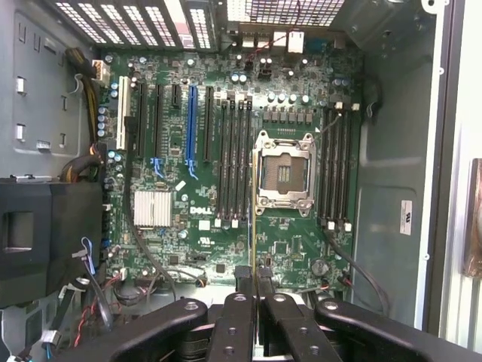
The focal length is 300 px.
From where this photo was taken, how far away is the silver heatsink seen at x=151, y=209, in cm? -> 35.9cm
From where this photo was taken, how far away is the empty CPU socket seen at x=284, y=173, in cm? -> 36.4cm
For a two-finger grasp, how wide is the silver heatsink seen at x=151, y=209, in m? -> 0.045m
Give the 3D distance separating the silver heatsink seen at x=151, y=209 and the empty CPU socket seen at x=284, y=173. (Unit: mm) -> 167mm
